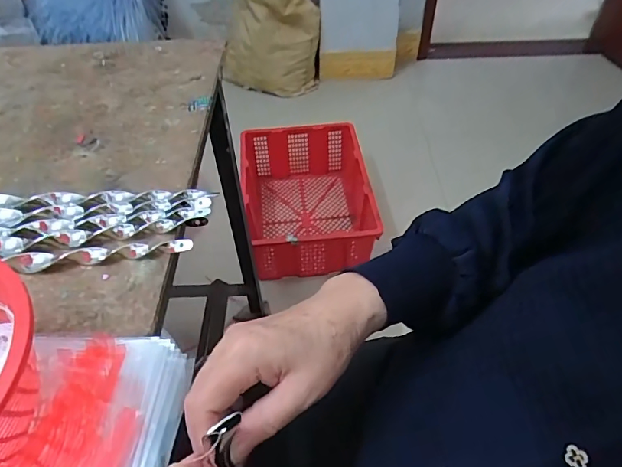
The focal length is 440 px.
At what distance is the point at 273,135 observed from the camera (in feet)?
4.764

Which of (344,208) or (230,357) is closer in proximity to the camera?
(230,357)

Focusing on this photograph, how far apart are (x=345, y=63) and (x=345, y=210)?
934 millimetres

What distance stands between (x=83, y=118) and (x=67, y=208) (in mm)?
173

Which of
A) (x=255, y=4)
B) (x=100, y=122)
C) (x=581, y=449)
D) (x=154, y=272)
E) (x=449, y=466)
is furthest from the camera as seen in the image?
(x=255, y=4)

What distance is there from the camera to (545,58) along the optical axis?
2224mm

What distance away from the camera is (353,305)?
307 mm

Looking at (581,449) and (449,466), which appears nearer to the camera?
(581,449)

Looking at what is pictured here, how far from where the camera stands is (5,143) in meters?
0.506

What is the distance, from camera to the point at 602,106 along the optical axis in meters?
2.161

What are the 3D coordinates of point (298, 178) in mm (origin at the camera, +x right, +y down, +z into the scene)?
(-44, -191, 1575)

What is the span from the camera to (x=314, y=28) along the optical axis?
6.284 feet

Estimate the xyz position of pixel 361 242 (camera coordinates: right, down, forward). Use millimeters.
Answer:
(131, 24, 1160)

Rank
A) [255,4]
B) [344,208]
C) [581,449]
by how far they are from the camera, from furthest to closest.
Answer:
1. [255,4]
2. [344,208]
3. [581,449]

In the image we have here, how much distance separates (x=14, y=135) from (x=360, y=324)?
47.0 cm

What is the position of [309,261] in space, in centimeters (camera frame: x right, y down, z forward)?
(-0.5, 7.6, 120.6)

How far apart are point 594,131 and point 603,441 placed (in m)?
0.225

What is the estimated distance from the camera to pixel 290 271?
1239mm

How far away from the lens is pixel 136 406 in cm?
28.3

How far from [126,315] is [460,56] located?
2.326 m

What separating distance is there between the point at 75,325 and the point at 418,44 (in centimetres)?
224.4

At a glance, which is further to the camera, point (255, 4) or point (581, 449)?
point (255, 4)

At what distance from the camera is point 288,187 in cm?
156.4
